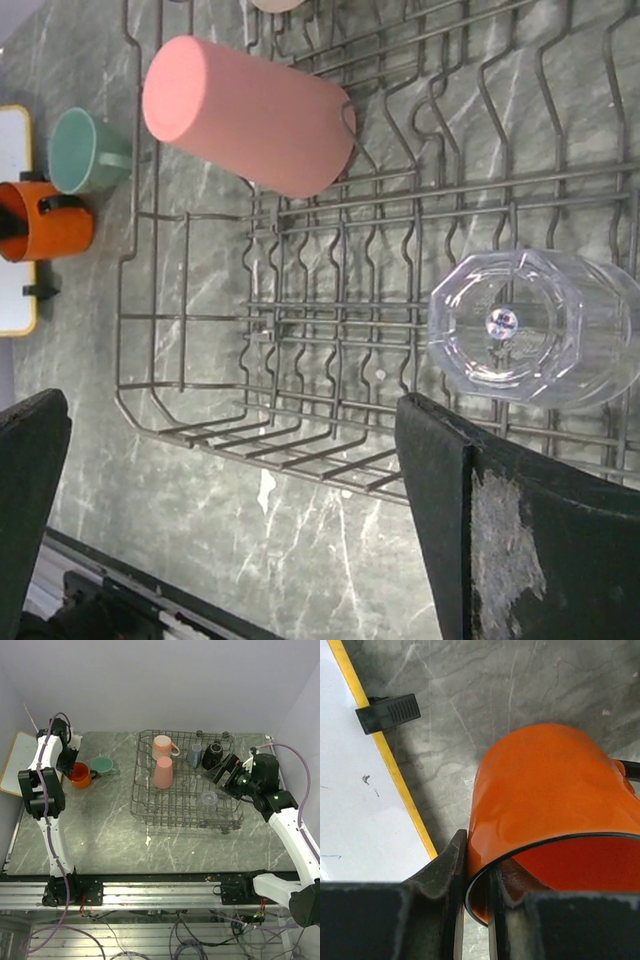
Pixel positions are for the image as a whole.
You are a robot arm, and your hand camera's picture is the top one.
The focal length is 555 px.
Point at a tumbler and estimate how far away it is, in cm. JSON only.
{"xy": [251, 115], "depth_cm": 32.6}
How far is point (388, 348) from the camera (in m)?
0.38
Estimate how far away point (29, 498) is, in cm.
12.0
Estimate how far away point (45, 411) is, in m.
0.13
